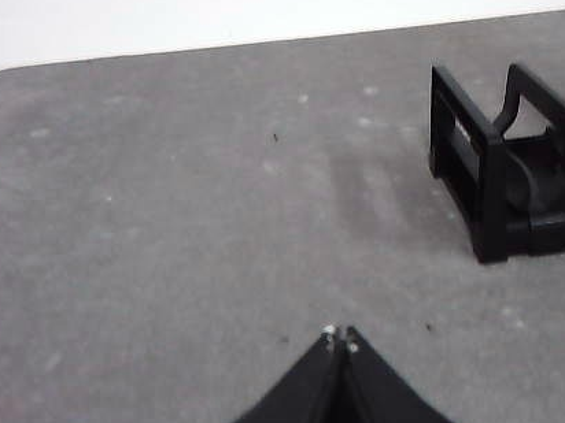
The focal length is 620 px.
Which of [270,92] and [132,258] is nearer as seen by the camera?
[132,258]

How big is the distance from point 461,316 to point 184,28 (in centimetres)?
57.4

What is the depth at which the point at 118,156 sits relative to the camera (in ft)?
1.729

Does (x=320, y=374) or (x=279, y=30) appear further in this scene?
(x=279, y=30)

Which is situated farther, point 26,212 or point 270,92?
point 270,92

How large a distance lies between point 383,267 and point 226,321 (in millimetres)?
94

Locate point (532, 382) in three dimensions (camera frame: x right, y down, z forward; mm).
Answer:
(112, 77, 270)

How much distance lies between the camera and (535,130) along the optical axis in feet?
1.595

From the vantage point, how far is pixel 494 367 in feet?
0.924

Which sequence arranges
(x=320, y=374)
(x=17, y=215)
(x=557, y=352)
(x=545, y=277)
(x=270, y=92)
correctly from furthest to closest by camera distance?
1. (x=270, y=92)
2. (x=17, y=215)
3. (x=545, y=277)
4. (x=557, y=352)
5. (x=320, y=374)

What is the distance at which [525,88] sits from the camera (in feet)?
1.264

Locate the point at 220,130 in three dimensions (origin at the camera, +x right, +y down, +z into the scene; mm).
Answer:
(-54, -70, 551)

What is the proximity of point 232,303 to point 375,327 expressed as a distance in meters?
0.081

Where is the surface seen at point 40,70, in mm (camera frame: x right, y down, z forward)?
(-279, -164, 761)

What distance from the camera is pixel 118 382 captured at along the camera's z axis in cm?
30.5

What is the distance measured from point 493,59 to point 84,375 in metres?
0.513

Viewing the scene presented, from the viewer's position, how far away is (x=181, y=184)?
0.474m

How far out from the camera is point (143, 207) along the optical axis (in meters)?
0.449

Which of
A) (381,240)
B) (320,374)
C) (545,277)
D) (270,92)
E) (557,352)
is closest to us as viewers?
(320,374)

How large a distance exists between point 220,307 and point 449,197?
0.575 ft

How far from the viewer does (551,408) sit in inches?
10.12

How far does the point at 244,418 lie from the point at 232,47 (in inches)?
28.23

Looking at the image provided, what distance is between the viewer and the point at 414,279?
1.130 feet
